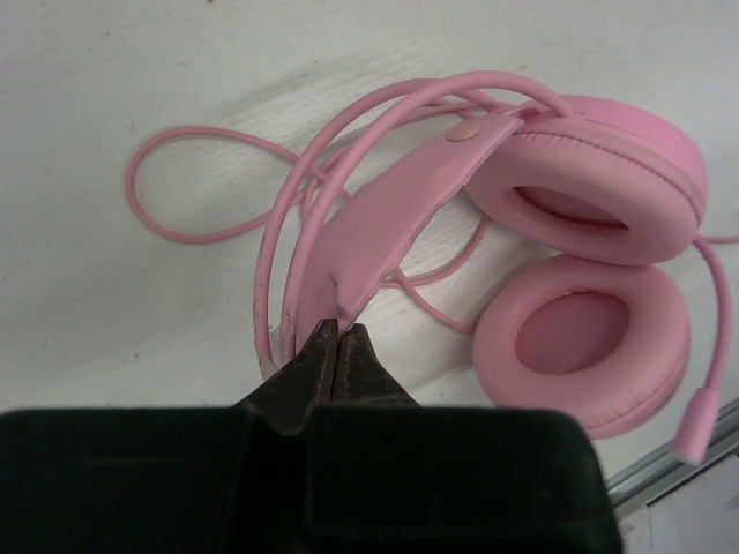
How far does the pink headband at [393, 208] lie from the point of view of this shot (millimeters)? 148 mm
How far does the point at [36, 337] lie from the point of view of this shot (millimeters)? 227 mm
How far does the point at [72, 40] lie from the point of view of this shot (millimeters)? 208 mm
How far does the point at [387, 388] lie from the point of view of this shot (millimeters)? 90 mm
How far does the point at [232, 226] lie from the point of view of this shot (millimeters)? 241 mm
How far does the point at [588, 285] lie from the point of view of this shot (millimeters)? 248 mm
